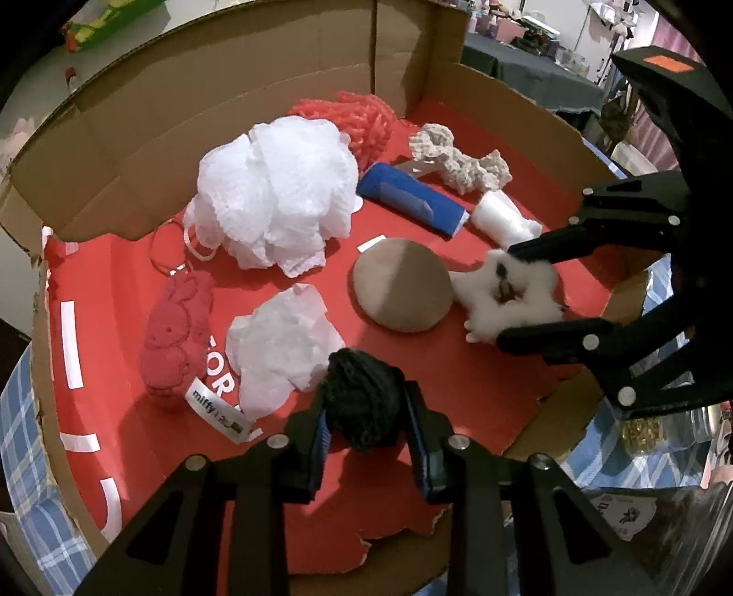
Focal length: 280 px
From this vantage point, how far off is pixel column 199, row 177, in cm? 10.1cm
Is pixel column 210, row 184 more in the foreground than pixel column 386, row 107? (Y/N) Y
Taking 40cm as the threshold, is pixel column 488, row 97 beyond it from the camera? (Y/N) N
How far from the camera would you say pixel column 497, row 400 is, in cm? 12.6cm
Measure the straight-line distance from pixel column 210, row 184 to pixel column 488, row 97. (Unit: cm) 22.3cm
